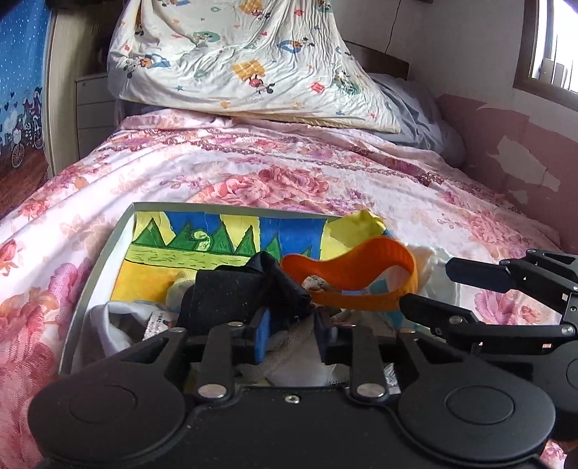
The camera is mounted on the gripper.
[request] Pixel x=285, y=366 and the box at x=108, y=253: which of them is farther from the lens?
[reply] The box at x=108, y=253, I'd say.
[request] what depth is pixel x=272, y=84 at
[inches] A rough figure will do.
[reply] The camera is 35 inches from pixel x=272, y=84.
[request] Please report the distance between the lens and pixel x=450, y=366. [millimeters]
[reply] I'd estimate 64 millimeters.
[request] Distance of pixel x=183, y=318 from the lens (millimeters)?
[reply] Approximately 186 millimeters.
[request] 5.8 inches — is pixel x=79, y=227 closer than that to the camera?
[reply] no
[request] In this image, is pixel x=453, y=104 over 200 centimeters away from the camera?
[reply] no
